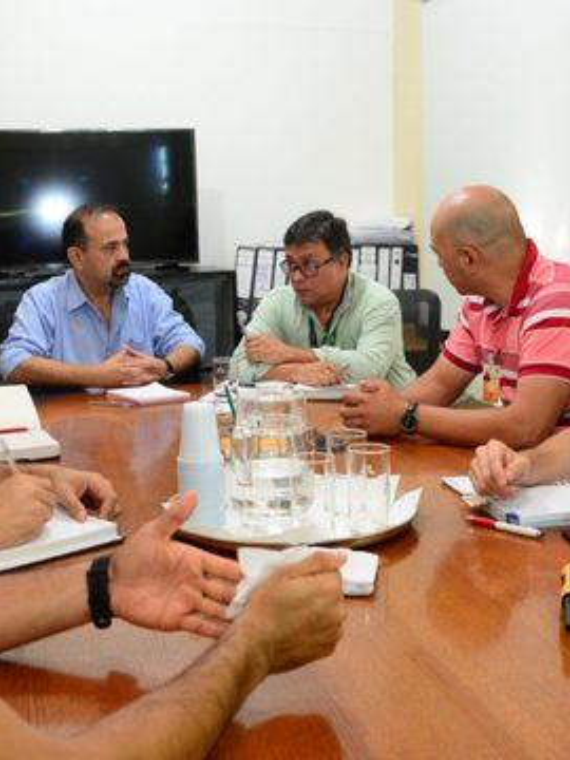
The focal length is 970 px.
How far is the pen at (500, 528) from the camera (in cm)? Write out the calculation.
Edges: (466, 517), (542, 536)
Physical size parallel to the image plane ≈ 12.5 cm
Size in the image = √((542 - 466)² + (536 - 517)²) = 78 px
Distance from the camera = focal length · physical size / size in the image = 970 · 12.5 / 78 = 155.4 cm
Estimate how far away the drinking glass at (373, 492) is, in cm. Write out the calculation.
Edges: (368, 442), (373, 530)
Physical size parallel to the image plane ≈ 14.4 cm
Size in the image = √((373 - 368)² + (530 - 442)²) = 88 px
Distance from the camera = focal length · physical size / size in the image = 970 · 14.4 / 88 = 158.7 cm
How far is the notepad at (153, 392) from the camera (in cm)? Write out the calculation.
Edges: (109, 398), (185, 391)
Physical size parallel to the image plane ≈ 23.0 cm
Size in the image = √((185 - 109)² + (398 - 391)²) = 76 px
Distance from the camera = focal length · physical size / size in the image = 970 · 23.0 / 76 = 293.6 cm
